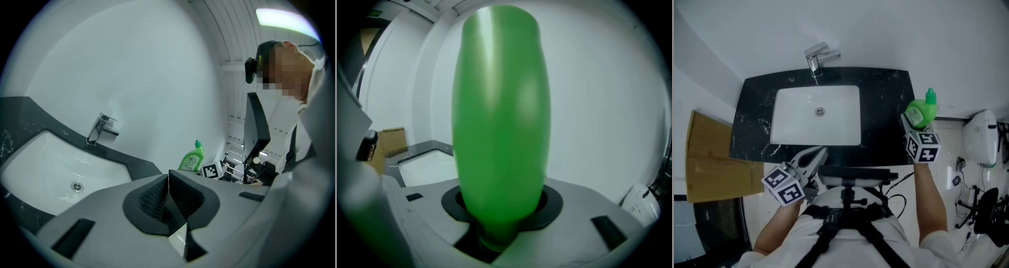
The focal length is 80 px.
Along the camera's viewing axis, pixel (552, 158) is 36.9cm out.
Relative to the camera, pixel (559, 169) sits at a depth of 36.3cm.
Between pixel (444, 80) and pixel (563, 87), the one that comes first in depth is pixel (563, 87).
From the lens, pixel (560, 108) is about 32.5cm away.
